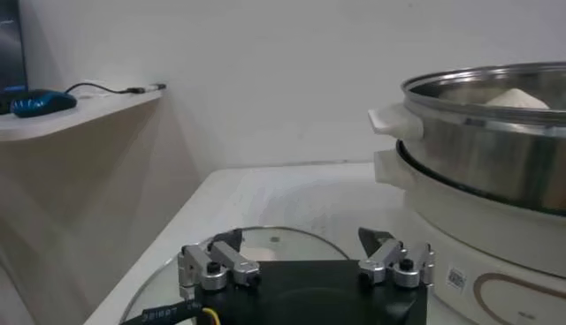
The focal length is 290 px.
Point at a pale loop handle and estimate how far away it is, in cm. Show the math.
Pixel: (395, 122)
Edge pixels: (370, 121), (422, 121)
Size in the image = 422 - 370 = 52 px
Real size: about 5.1 cm
Distance from the camera = focal length * real size / size in the image = 290 * 5.1 / 52 = 28.4 cm
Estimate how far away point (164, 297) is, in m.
0.360
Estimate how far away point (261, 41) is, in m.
0.616
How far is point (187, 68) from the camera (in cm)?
65.7
